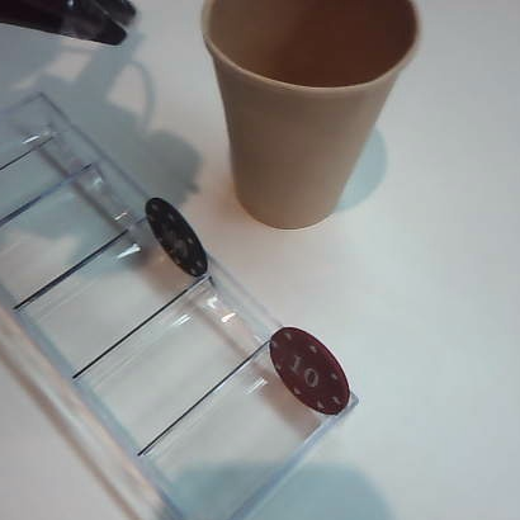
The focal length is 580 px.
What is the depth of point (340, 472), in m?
0.22
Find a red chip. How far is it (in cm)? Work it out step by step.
Location: (310, 370)
Endpoints: (275, 332), (343, 408)
Apparent size = sqrt((343 - 275)^2 + (408 - 332)^2) = 102 px
True size: about 3.7 cm
Distance from the camera = focal length * true size / apparent size = 580 * 3.7 / 102 = 21.0 cm
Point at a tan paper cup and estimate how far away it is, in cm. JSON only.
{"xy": [307, 69], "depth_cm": 25.8}
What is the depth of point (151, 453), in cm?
22.4
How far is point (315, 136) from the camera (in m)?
0.21
